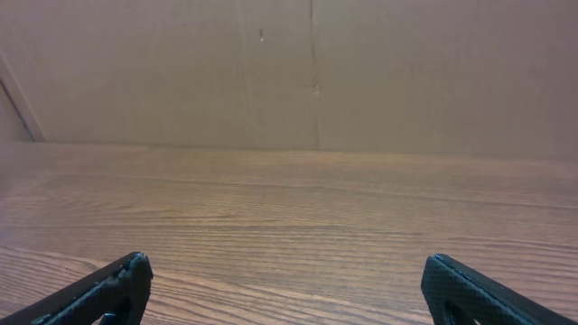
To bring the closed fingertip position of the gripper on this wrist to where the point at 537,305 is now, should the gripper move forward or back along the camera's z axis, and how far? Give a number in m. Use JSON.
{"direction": "back", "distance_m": 0.034}

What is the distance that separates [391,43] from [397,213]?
29.7 cm

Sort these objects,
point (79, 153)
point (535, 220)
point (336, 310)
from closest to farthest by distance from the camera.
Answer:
point (336, 310) < point (535, 220) < point (79, 153)

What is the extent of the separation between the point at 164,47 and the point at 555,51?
2.320 feet

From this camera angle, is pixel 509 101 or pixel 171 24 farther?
pixel 171 24

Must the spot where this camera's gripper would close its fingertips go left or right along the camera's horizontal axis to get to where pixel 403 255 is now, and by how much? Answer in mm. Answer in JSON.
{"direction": "right", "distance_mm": 139}

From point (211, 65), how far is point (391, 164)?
1.370 ft

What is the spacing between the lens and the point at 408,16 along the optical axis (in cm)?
48.7

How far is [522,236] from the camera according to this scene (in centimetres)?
35.7

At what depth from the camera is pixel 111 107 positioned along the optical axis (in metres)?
0.738

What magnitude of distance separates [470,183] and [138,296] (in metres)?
0.518

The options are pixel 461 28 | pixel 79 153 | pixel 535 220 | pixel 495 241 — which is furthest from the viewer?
pixel 79 153

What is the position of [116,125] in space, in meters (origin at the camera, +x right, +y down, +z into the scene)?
(-0.446, -0.093, 0.762)

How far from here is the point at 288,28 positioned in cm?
54.4

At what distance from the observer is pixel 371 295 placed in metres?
0.300

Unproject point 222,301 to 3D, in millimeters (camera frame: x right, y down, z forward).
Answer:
(-67, 147, 307)

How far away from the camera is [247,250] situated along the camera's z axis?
37.4 cm

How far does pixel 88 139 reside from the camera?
813mm

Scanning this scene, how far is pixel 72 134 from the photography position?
2.686 feet

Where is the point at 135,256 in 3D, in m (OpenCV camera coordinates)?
(-0.045, 0.029, 0.087)

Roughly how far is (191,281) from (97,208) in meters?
0.271

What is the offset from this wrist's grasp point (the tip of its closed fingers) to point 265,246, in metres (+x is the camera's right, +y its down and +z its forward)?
(-0.027, 0.076, 0.284)

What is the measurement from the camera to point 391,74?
0.534 meters

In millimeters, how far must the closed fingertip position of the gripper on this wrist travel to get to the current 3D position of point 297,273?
258

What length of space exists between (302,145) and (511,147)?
395 mm

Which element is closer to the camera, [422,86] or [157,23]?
[422,86]

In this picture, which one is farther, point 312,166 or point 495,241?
point 312,166
